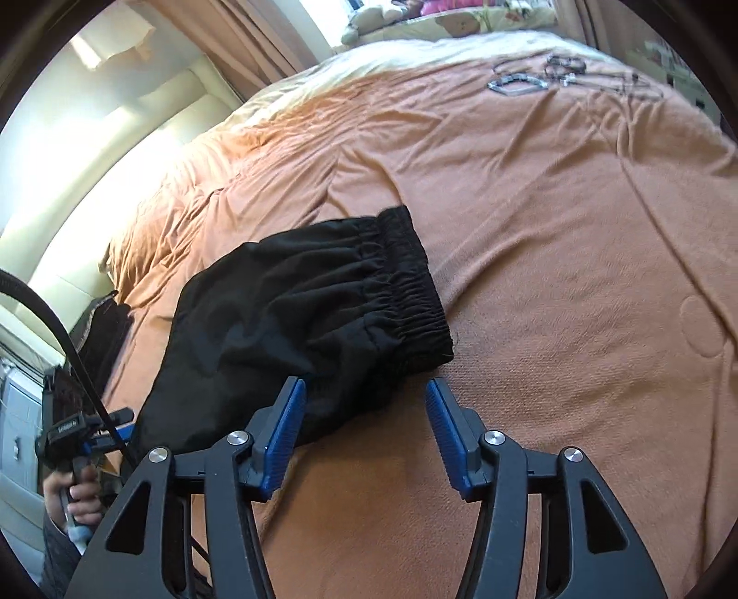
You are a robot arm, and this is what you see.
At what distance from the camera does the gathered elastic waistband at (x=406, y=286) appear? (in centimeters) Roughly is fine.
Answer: 19 cm.
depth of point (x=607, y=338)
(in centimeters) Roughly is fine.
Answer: Somewhere near 14 cm.
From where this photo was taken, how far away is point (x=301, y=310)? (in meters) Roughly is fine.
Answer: It's 0.20 m away.
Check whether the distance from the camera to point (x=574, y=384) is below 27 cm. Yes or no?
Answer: Yes
